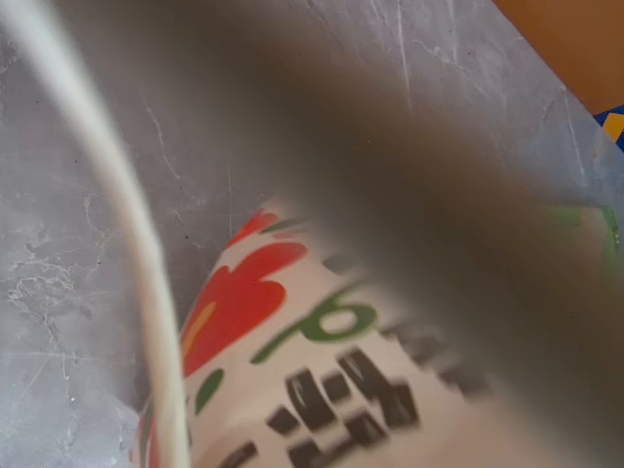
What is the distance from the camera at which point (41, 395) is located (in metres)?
0.280

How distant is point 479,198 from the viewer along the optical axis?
1.827ft

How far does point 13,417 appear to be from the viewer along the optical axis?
26.7cm

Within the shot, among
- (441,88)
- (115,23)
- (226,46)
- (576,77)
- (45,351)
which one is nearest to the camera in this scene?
(45,351)

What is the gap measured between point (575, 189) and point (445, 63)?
221mm

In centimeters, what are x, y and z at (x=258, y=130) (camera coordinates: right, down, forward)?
(-5.4, -8.9, 41.8)

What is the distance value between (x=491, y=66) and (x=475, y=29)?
4.3 cm

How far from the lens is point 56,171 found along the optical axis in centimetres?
31.2

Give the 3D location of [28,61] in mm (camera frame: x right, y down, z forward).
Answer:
(-224, -132, 314)

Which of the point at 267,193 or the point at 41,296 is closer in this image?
the point at 41,296

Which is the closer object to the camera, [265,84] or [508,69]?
[265,84]

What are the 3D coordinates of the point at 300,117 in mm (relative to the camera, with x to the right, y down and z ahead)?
(-17, -103, 445)

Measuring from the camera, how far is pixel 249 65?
42.3cm

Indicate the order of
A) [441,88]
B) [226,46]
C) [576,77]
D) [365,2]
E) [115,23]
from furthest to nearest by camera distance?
1. [576,77]
2. [441,88]
3. [365,2]
4. [226,46]
5. [115,23]

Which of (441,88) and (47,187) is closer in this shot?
(47,187)

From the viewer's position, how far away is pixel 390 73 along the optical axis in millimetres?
513

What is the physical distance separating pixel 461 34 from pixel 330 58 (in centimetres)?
17.7

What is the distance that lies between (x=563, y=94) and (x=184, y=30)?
475mm

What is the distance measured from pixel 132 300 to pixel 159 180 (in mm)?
99

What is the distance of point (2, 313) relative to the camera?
0.274 metres

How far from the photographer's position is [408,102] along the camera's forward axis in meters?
0.521

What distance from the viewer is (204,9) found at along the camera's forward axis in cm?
40.7

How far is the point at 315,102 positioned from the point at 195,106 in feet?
0.407
